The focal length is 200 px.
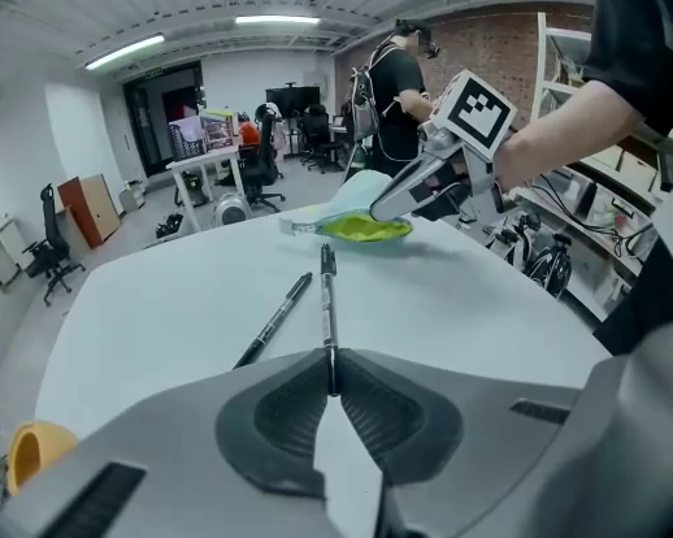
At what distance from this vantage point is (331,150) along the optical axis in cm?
316.7

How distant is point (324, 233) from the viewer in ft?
0.90

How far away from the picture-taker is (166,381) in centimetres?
13.5

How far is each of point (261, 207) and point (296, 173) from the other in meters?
1.49

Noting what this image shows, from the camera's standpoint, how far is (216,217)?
4.527 feet

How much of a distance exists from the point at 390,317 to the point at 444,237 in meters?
0.20

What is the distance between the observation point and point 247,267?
0.850 feet

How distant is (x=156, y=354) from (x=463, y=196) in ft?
1.27

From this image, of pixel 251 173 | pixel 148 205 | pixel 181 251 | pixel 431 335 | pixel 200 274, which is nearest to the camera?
pixel 431 335

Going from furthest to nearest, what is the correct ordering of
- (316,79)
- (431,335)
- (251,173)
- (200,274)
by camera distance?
(316,79)
(251,173)
(200,274)
(431,335)

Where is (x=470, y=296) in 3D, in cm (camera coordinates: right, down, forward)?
(16.8, 3.7, 21.9)

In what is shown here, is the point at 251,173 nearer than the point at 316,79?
Yes

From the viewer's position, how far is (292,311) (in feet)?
0.68

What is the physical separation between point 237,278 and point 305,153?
14.965 ft

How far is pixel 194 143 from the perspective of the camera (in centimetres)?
114.4

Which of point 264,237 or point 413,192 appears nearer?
point 413,192

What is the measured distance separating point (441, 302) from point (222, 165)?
361.7 cm

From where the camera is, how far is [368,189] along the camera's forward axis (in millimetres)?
332

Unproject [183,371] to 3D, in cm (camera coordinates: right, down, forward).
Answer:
(-14.4, 10.0, 14.6)

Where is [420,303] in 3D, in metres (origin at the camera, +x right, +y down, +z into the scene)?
(0.096, 0.040, 0.215)

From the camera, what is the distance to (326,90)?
3.52m

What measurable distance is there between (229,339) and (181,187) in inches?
69.92

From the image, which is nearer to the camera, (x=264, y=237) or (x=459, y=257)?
(x=459, y=257)
